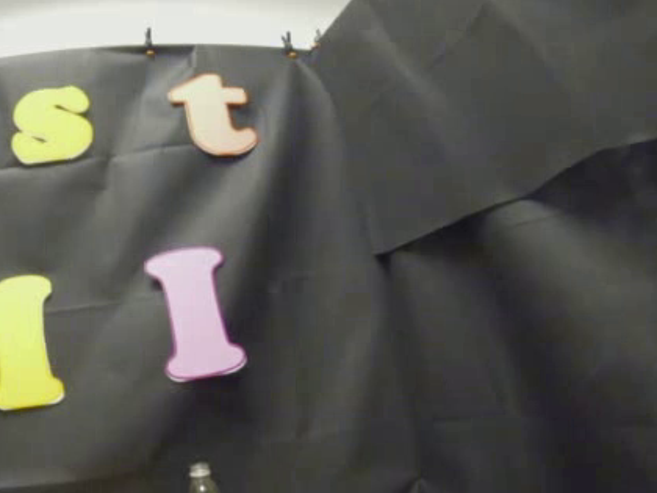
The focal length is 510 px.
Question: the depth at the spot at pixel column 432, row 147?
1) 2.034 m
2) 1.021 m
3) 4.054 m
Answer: 2

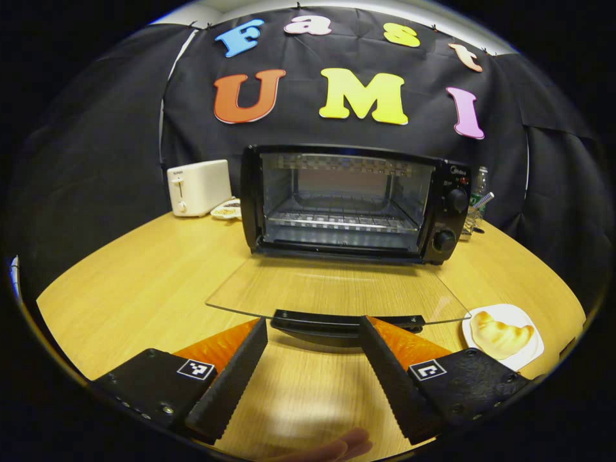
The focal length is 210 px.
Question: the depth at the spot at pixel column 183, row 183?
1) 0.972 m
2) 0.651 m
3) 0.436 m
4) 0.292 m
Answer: 3

